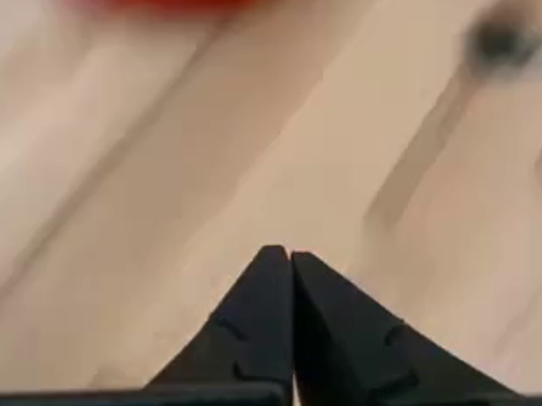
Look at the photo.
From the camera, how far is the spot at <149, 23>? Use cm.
21.8 cm

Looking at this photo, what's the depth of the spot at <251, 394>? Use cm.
3.8 cm

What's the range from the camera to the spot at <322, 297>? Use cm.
8.5 cm

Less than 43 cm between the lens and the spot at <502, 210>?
yes

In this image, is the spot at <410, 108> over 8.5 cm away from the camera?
yes

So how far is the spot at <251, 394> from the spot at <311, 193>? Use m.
0.152 m

